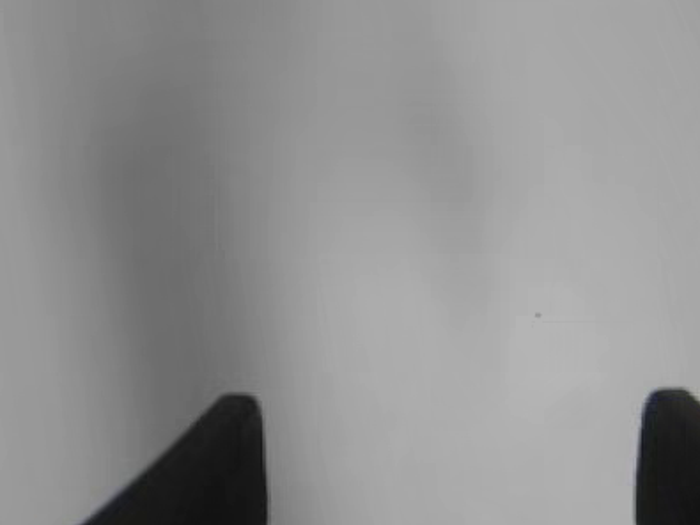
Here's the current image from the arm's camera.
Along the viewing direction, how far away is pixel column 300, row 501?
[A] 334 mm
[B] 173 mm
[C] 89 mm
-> [A] 334 mm
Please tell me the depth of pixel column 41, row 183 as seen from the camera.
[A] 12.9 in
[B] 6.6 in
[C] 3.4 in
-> [A] 12.9 in
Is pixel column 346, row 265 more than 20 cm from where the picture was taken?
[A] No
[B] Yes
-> [B] Yes
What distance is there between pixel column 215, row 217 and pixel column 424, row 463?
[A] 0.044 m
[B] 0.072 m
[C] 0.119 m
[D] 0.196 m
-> [C] 0.119 m
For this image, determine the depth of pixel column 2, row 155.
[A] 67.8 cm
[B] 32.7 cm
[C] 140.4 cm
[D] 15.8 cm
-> [B] 32.7 cm
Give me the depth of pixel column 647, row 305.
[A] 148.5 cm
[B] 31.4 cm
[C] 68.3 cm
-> [B] 31.4 cm
